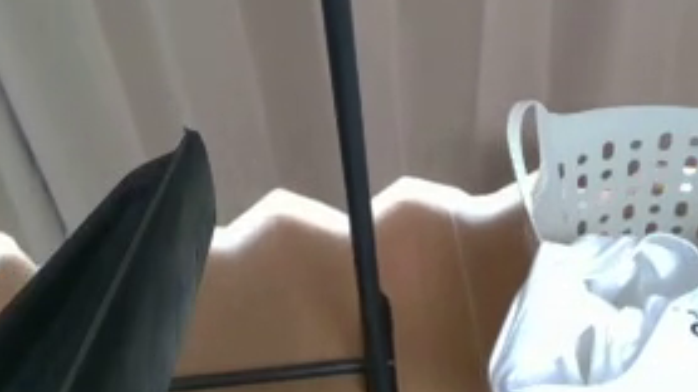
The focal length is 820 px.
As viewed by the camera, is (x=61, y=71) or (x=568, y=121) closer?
(x=568, y=121)

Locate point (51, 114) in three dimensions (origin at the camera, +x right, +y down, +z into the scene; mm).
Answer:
(-379, -105, 1107)

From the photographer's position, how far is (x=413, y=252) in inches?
46.19

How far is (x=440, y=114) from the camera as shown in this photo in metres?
1.171

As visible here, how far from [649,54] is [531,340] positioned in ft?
2.017

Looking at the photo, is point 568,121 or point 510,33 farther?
point 510,33

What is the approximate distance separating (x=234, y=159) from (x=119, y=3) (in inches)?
10.70

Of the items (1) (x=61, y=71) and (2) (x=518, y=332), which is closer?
(2) (x=518, y=332)

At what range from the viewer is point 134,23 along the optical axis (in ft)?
3.419

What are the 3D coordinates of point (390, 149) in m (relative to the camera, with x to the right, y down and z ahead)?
(0.066, -0.069, 1.206)

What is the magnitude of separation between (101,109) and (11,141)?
118 millimetres

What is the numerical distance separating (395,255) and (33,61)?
0.531 metres

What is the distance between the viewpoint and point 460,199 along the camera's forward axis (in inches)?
49.02

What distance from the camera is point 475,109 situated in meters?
1.153

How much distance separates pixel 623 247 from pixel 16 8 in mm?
757

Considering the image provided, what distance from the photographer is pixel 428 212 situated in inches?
48.61

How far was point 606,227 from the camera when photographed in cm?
97.7

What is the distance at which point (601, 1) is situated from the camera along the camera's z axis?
1.038 metres

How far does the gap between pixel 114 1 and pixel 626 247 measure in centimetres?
68.6

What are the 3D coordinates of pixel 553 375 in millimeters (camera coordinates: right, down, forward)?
(163, 142, 626)

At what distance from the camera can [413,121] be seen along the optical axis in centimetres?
118.5

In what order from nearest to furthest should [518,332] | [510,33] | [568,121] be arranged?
[518,332], [568,121], [510,33]

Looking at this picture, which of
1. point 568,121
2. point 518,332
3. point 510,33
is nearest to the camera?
point 518,332
